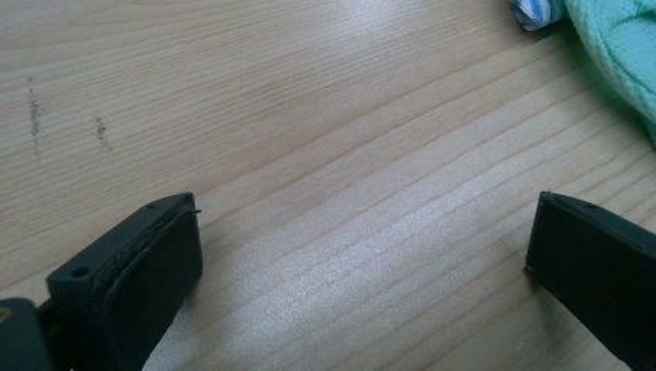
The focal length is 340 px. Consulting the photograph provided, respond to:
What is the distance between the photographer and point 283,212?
0.341 feet

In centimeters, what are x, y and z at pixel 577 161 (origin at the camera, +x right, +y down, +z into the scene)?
(8.3, -0.8, 11.0)

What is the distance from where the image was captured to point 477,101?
12.2cm

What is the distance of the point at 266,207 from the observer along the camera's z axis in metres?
0.105

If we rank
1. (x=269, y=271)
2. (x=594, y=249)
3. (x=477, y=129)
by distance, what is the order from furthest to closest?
(x=477, y=129)
(x=269, y=271)
(x=594, y=249)

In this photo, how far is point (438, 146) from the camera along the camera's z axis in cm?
11.4

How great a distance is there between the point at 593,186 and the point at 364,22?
4.10 inches

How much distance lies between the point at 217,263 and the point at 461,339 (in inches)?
2.76

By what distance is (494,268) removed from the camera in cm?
9.6

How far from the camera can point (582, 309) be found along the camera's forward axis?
0.070 metres

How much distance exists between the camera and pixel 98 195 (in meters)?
0.107

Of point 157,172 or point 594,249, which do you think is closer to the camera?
point 594,249

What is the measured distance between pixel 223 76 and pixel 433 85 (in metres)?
0.080

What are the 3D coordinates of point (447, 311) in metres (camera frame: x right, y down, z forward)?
(0.032, 0.034, 0.091)

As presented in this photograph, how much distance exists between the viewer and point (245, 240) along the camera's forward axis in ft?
0.329

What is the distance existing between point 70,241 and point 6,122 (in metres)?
0.059

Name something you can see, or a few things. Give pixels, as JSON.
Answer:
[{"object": "bow", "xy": [533, 11]}]

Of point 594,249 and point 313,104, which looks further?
point 313,104
